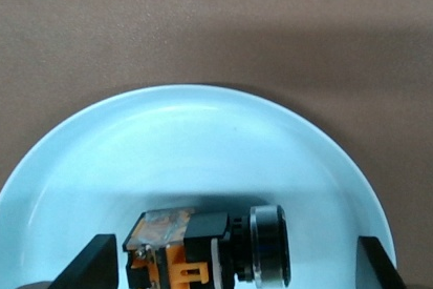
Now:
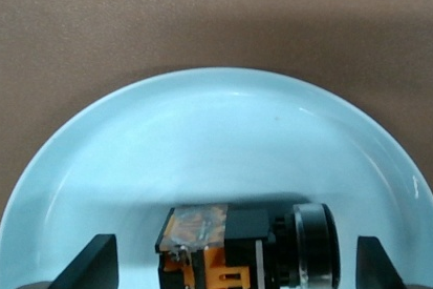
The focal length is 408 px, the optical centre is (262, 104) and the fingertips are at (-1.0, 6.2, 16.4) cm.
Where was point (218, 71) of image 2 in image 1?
[180, 88]
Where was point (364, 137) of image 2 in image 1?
[315, 145]
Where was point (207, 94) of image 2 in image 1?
[171, 108]
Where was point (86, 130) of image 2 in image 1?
[62, 144]
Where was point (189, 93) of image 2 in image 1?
[155, 107]
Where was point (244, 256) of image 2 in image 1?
[201, 252]
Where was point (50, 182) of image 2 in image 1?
[31, 190]
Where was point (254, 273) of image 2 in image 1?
[210, 268]
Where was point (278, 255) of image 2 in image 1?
[232, 252]
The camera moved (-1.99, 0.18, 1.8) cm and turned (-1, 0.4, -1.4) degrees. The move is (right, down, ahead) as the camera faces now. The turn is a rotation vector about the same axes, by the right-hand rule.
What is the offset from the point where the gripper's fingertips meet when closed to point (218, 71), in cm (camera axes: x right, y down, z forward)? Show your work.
Same point in image 1: (180, 88)
Lens distortion: small
Corrected for the turn = (180, 88) rotated by (1, -0.4, 1.4) degrees = (177, 79)
Shift in x = 177 − 218 = -41 px
Pixels from centre = 177 − 262 = -85 px
Depth = (focal length × move right − pixels from centre × move ahead) / shift = (408 × (-1.99) − (-85) × 1.8) / (-41) = (-811.92 − (-153)) / (-41) = -658.92 / (-41) = 16.1 cm
Right of the camera = (x − centre x) × depth / focal length = (218 − 262) × 16.1 / 408 = -1.7 cm
Down from the camera = (y − centre y) × depth / focal length = (71 − 104) × 16.1 / 408 = -1.3 cm
Offset = (right, down, depth) − fingertips = (-1.7, -1.3, 16.1) − (-1.0, 6.2, 16.4) = (-0.7, -7.5, -0.3) cm
Is that point where the fingertips would close? no
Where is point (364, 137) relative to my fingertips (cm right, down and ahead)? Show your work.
Same point in image 1: (315, 145)
Lens distortion: small
Corrected for the turn = (315, 145) rotated by (1, -0.4, 1.4) degrees = (311, 139)
Shift in x = 311 − 364 = -53 px
Pixels from centre = 311 − 262 = 49 px
Depth = (focal length × move right − pixels from centre × move ahead) / shift = (408 × (-1.99) − 49 × 1.8) / (-53) = (-811.92 − 88.2) / (-53) = -900.12 / (-53) = 17.0 cm
Right of the camera = (x − centre x) × depth / focal length = (364 − 262) × 17.0 / 408 = 4.2 cm
Down from the camera = (y − centre y) × depth / focal length = (137 − 104) × 17.0 / 408 = 1.4 cm
Offset = (right, down, depth) − fingertips = (4.2, 1.4, 17.0) − (-1.0, 6.2, 16.4) = (5.2, -4.8, 0.6) cm
Is that point where the fingertips would close? no
